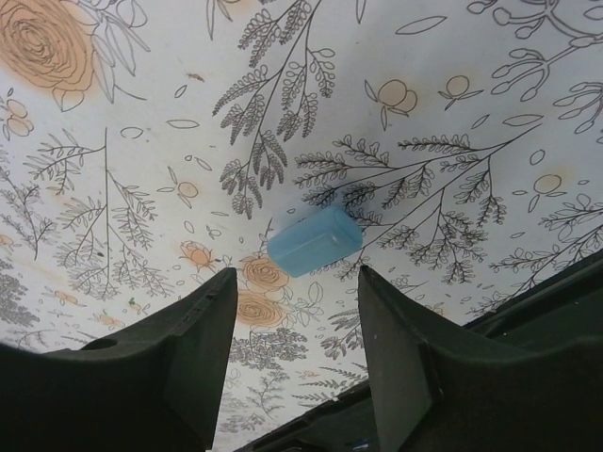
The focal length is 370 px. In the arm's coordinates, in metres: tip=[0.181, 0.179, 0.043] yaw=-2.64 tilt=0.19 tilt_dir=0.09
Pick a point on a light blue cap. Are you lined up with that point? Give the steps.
Light blue cap: pixel (325, 237)
Spot straight below the gripper: (304, 251)
Offset right in the picture: about 0.009 m
Offset up in the picture: about 0.010 m
Picture right, in the arm's axes = (cos(yaw), sin(yaw)) = (cos(-2.64), sin(-2.64)) = (-0.877, -0.481)
Picture up, in the arm's axes = (-sin(yaw), cos(yaw)) = (0.481, -0.877)
Move = offset right * picture right + offset up * picture up = 0.009 * (-0.877, -0.481) + 0.010 * (0.481, -0.877) = (-0.003, -0.013) m
New position = tip + move = (0.181, 0.179) + (-0.003, -0.013) = (0.178, 0.166) m
Distance to move = sqrt((-0.003)^2 + (-0.013)^2) = 0.013 m
Lined up (within 0.02 m)? 0.013 < 0.02, so yes
